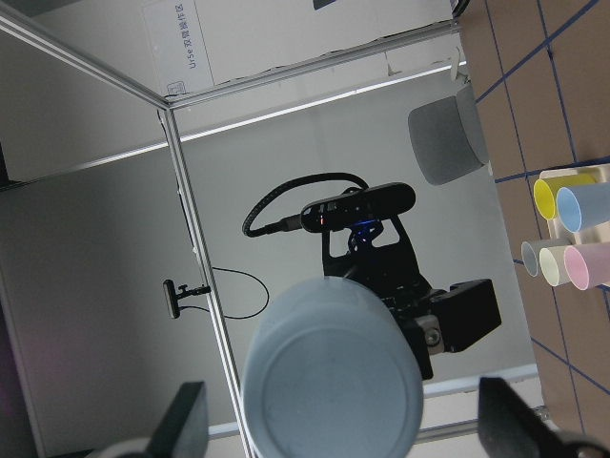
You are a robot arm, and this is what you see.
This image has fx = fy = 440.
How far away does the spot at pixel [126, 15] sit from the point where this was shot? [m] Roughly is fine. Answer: 2.57 metres
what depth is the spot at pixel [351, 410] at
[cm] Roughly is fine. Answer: 22 centimetres
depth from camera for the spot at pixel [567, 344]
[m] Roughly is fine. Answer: 1.07 metres
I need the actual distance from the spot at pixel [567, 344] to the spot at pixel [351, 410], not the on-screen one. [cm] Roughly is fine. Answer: 106 centimetres
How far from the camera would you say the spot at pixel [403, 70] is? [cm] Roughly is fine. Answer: 238 centimetres
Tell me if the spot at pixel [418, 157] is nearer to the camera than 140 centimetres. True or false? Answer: False
